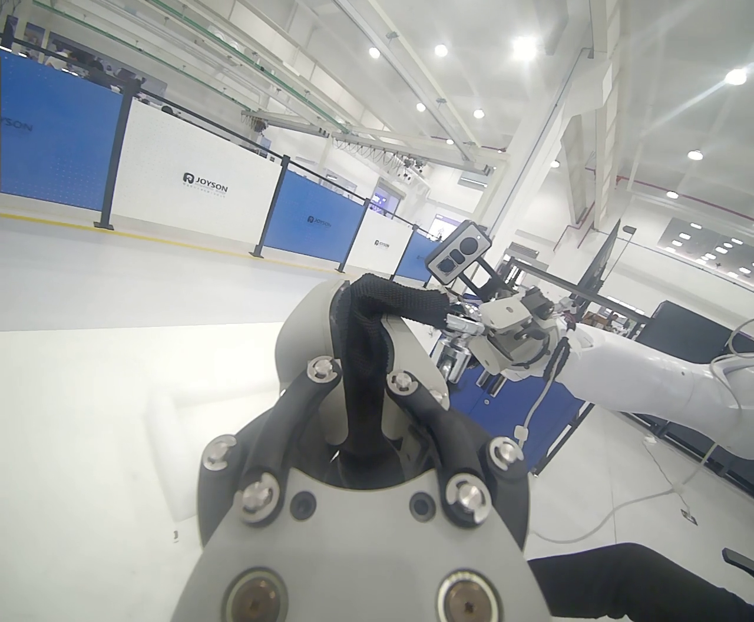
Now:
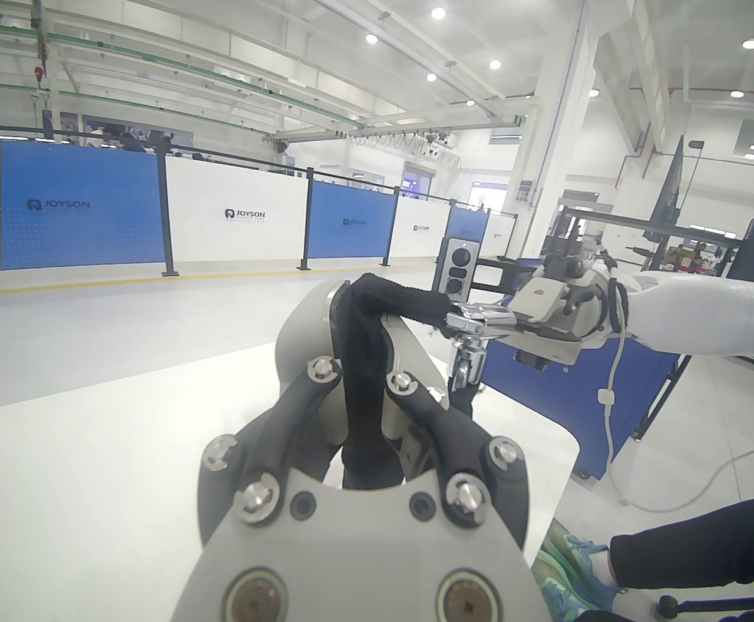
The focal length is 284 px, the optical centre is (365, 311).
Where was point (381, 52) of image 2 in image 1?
[380, 68]
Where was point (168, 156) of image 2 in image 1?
[135, 101]
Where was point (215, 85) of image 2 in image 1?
[206, 43]
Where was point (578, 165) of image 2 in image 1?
[528, 223]
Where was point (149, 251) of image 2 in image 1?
[86, 195]
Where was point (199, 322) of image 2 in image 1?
[127, 286]
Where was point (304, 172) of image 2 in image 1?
[278, 158]
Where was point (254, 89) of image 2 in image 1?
[245, 60]
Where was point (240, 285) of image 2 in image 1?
[182, 256]
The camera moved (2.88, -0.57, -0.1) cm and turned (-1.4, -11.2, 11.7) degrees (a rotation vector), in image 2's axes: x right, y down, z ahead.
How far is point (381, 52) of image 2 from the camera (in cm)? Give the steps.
Same point in image 1: (380, 68)
Lens distortion: too large to triangulate
Estimated depth: about 544.3 cm
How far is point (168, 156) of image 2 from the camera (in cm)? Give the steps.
Same point in image 1: (135, 101)
Lens distortion: too large to triangulate
Estimated depth: about 236.7 cm
